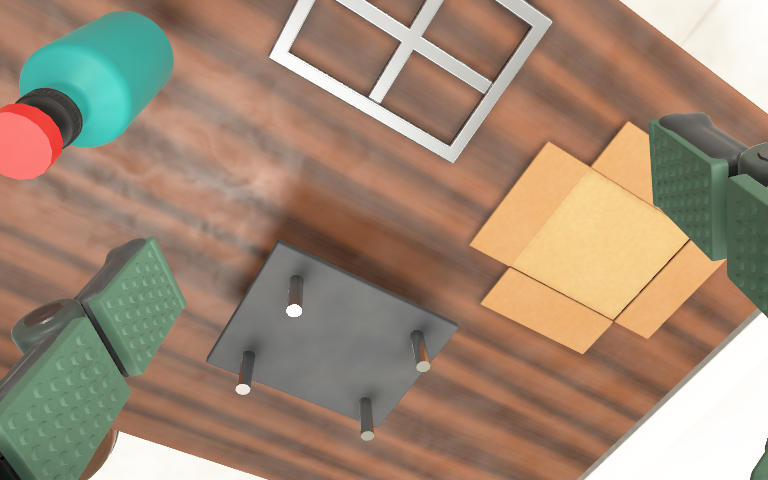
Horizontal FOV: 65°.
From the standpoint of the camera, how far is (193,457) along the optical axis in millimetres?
1711

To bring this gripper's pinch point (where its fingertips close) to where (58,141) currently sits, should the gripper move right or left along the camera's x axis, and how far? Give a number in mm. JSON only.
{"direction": "left", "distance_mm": 145}

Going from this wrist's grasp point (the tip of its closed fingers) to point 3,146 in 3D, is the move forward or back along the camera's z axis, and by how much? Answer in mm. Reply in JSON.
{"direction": "forward", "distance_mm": 82}

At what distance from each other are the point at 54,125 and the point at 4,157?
0.024 meters

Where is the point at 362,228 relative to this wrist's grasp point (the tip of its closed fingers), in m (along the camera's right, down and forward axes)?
(-0.024, -0.005, 0.387)

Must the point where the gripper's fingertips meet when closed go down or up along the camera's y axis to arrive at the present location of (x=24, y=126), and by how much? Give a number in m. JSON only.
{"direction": "up", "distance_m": 0.041}

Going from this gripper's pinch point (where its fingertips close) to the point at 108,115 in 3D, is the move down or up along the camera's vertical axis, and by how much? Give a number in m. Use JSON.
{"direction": "up", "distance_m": 0.059}

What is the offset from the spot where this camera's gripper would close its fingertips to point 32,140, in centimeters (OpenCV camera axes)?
(-15.1, -3.6, 8.2)

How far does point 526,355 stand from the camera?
650mm

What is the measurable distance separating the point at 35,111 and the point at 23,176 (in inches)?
1.12

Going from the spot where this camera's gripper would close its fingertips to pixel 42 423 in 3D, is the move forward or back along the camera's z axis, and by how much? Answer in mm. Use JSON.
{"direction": "back", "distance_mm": 51}

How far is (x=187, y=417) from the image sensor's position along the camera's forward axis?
652 millimetres

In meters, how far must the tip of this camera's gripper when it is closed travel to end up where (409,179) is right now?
0.370

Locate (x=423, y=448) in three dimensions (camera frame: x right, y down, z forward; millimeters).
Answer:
(46, 245, 707)

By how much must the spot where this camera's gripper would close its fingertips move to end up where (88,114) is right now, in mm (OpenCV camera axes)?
(-153, -58, 134)

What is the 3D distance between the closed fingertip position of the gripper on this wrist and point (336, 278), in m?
0.336

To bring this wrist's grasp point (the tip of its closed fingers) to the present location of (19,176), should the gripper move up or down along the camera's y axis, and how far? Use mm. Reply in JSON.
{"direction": "up", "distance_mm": 22}

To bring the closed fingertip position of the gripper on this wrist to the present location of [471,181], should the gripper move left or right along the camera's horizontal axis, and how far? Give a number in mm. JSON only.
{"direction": "right", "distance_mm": 75}

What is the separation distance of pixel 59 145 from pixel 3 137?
2.1cm

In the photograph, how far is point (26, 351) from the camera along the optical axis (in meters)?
0.138
